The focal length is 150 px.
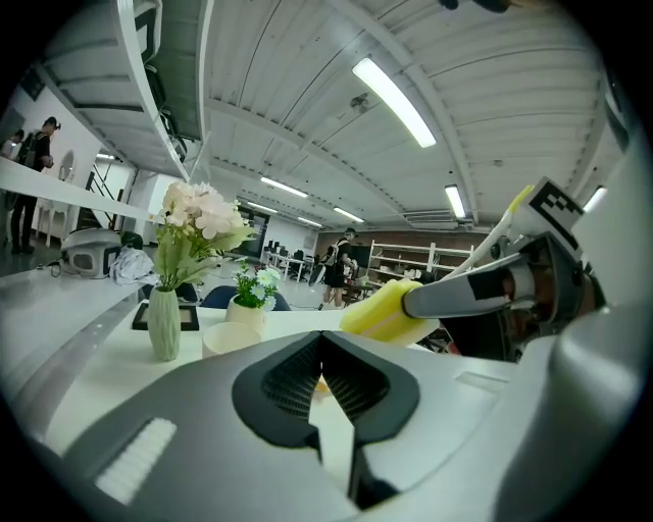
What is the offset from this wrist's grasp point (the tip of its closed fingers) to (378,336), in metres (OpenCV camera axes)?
(0.042, 0.019, 0.018)

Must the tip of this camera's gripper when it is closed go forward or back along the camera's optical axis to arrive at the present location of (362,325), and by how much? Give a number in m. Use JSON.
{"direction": "forward", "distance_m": 0.027}

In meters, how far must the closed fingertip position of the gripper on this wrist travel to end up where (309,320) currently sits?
0.447

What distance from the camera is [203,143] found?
1036 mm

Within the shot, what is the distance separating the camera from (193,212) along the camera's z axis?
0.501ft

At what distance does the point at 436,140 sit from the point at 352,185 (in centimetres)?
227.6

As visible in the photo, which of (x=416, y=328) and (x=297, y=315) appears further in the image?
(x=297, y=315)

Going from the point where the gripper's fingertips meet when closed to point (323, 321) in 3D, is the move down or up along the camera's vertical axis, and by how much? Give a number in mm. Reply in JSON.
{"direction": "down", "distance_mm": 178}

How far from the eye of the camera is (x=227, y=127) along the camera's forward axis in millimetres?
1972

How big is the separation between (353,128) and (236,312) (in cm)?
257.6

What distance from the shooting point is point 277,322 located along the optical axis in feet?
1.454

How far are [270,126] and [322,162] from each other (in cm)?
106.2

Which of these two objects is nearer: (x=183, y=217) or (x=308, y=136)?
(x=183, y=217)

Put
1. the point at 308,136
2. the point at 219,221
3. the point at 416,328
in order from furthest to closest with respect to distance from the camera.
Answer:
the point at 308,136, the point at 219,221, the point at 416,328

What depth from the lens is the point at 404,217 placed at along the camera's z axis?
157.67 inches

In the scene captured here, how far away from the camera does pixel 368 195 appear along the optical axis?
3.665m

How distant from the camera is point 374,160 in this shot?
2.391 metres

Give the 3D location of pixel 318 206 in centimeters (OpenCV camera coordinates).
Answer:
(-14.3, -165.9, 479.3)

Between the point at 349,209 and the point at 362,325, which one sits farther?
the point at 349,209

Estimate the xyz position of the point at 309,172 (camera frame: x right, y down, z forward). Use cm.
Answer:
(-31.2, -195.8, 326.3)

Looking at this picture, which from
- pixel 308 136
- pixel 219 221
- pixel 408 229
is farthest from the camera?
pixel 408 229

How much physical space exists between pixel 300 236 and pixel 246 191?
2.269m

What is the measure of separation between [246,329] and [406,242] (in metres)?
5.045

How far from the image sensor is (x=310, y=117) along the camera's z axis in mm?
1736

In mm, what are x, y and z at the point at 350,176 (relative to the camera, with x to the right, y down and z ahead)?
(531, -1593, 2791)

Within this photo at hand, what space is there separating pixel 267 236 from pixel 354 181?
2924 millimetres

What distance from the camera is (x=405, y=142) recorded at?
1.781m
